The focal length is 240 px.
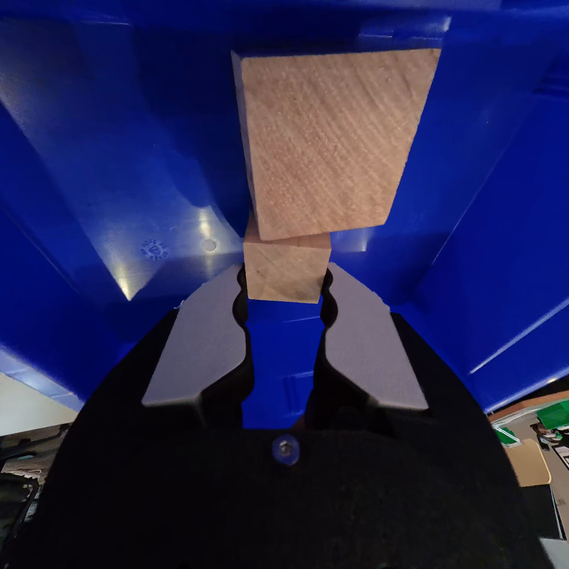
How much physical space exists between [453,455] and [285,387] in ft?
0.47

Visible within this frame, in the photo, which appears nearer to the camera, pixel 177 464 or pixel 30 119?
pixel 177 464

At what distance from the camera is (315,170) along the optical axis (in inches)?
2.93

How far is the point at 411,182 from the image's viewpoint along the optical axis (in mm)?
143

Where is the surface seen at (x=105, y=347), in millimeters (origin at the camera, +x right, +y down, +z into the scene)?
(-132, 47, 176)

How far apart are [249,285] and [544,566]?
0.11 m

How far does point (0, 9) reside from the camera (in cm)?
7.3

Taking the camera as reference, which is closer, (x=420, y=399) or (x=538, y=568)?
(x=538, y=568)

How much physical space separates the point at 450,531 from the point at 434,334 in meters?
0.20

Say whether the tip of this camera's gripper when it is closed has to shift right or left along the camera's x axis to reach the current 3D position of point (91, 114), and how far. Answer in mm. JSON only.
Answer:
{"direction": "left", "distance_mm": 77}

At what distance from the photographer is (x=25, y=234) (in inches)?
4.69

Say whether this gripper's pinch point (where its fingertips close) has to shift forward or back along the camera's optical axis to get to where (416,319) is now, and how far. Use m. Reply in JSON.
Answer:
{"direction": "forward", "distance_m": 0.082}

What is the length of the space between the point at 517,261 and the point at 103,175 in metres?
0.23

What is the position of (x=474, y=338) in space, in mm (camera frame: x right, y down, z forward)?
(140, 40, 176)

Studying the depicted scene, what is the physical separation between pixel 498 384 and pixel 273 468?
195 mm

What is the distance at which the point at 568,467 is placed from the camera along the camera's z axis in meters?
2.30

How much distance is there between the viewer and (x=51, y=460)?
2.25m

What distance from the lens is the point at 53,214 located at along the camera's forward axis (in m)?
0.12

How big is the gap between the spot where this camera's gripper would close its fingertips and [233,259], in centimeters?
3.9

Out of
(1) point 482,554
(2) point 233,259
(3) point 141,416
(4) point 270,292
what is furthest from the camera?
(2) point 233,259

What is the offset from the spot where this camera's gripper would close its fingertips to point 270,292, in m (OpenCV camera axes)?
(-0.008, 0.014, -0.020)

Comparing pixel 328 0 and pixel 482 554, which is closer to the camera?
pixel 482 554

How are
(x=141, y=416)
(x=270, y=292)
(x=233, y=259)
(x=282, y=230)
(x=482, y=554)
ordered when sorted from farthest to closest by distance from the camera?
1. (x=233, y=259)
2. (x=270, y=292)
3. (x=282, y=230)
4. (x=141, y=416)
5. (x=482, y=554)

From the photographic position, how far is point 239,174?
0.398 feet

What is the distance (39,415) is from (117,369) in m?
0.31

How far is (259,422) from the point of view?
170 mm

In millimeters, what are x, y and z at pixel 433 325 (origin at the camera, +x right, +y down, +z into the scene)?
(132, 37, 212)
